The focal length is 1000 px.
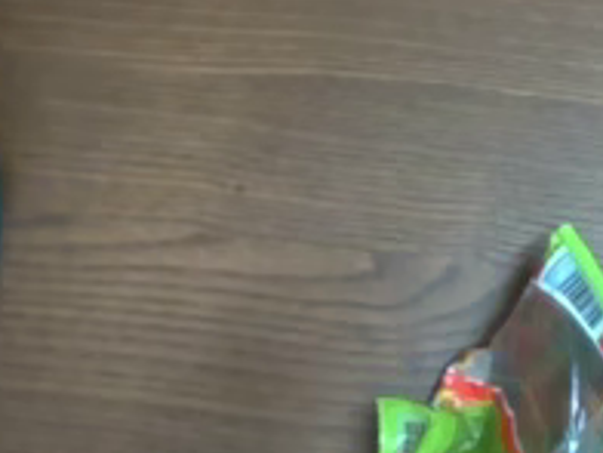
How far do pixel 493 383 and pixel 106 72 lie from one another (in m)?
0.25

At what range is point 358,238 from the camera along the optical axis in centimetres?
48.8

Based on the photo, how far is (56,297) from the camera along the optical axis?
1.650 ft

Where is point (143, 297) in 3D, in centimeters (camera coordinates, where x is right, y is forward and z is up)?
(-7.1, 49.7, -3.3)

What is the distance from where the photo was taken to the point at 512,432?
1.335ft

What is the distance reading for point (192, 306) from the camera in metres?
0.49

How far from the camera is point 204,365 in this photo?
1.590ft

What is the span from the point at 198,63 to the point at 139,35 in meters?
0.03

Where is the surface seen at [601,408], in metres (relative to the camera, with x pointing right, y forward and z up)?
(0.123, 0.397, -0.075)

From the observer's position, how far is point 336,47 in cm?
51.4

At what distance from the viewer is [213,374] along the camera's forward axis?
1.584 ft

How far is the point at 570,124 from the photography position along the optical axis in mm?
486

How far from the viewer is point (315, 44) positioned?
20.29 inches

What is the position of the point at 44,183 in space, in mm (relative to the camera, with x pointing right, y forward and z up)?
(-120, 518, 21)

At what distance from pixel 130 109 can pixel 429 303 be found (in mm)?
177

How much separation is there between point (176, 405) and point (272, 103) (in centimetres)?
15.3
